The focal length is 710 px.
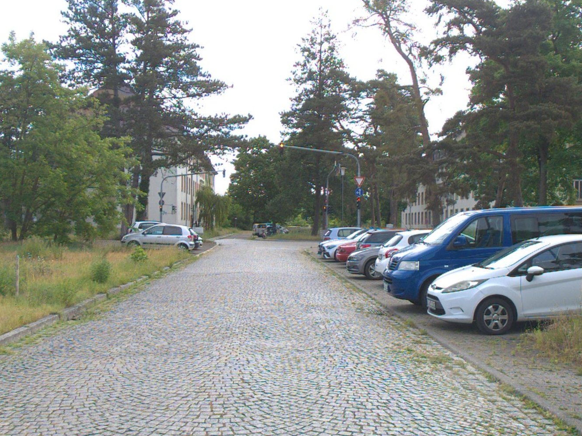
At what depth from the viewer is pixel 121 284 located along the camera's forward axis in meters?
17.7

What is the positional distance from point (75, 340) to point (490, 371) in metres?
5.63

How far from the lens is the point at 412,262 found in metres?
13.7

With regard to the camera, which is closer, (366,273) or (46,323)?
(46,323)

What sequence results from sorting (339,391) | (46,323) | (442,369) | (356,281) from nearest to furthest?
1. (339,391)
2. (442,369)
3. (46,323)
4. (356,281)

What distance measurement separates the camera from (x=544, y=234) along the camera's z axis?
11.9m

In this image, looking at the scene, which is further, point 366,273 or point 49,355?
point 366,273

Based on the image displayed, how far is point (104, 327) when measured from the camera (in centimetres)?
1113

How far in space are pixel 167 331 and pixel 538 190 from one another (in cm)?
4480

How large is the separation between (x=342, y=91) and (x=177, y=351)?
233 ft

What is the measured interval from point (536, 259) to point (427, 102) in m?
45.5

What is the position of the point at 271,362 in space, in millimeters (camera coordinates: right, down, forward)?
(-224, 1571, 8041)

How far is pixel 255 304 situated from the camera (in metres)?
14.1

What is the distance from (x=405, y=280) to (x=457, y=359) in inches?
182

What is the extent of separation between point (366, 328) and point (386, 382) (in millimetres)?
4186

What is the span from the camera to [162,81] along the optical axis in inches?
2122

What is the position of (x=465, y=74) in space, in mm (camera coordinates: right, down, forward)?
(9049, -7069, 37076)

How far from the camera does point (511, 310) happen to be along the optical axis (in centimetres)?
1109

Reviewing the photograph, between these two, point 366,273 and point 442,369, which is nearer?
point 442,369

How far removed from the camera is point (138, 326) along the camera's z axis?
11.0 m

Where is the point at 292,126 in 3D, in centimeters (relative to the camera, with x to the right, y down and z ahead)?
(15, -968, 7876)

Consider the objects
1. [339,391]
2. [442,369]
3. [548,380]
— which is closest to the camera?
[339,391]

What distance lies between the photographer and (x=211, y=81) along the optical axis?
61.4m
